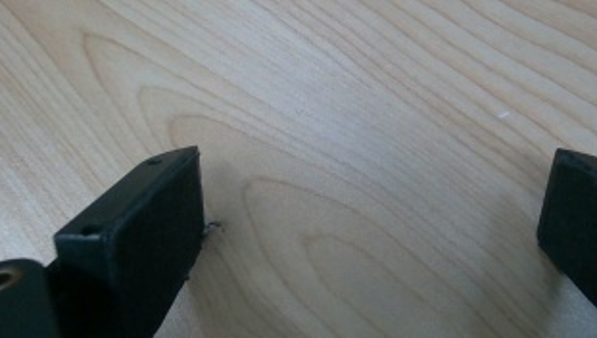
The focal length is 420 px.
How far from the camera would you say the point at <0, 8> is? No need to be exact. about 14 centimetres
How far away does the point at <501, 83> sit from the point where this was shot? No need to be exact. about 12 centimetres
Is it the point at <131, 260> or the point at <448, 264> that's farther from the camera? the point at <448, 264>
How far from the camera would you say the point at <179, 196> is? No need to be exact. about 8 centimetres
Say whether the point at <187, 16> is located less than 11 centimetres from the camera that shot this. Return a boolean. false
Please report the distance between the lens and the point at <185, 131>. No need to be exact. about 12 centimetres
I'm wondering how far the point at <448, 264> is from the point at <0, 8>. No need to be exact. about 16 centimetres
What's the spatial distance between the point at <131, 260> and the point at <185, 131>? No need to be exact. about 6 centimetres
